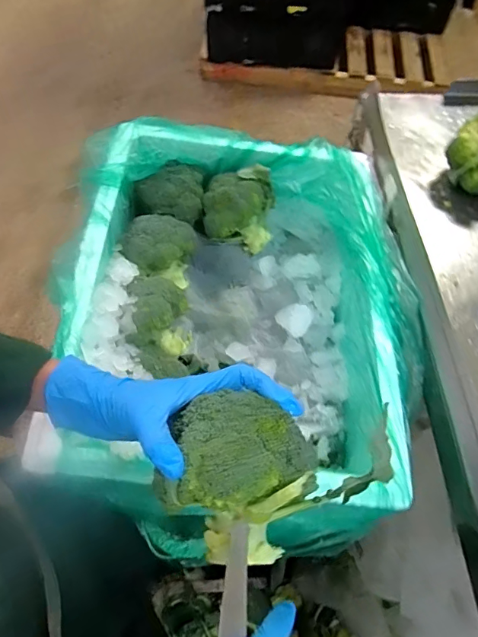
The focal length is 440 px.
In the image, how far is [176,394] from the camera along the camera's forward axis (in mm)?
335

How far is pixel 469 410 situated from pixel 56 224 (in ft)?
5.100

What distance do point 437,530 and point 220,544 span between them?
0.706 m

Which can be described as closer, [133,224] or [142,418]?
[142,418]

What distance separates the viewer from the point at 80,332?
1.738 feet

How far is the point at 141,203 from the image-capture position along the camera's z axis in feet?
2.248

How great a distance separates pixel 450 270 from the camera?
599 mm

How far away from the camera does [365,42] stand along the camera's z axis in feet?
5.476

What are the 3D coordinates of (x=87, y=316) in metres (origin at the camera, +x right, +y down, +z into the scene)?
(-0.185, -0.002, 0.541)

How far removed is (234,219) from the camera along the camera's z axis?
686 millimetres

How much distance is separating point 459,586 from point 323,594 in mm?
249

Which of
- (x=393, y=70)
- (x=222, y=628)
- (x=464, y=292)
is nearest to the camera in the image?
(x=222, y=628)

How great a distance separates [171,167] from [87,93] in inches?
62.01

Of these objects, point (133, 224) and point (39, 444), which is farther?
point (133, 224)

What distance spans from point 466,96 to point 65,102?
1760 mm

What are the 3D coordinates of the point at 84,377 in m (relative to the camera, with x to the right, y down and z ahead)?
(-0.124, 0.047, 0.354)

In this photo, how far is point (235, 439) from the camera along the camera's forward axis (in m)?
0.282

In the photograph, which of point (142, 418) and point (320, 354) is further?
point (320, 354)

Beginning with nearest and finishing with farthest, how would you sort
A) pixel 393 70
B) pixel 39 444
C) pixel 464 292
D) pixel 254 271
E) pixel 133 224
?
pixel 39 444, pixel 464 292, pixel 133 224, pixel 254 271, pixel 393 70

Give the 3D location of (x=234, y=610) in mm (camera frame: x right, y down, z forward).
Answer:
(-3, 181, 274)

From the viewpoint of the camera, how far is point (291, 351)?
0.679 metres

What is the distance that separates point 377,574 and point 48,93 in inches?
83.83

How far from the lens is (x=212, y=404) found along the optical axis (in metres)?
0.314
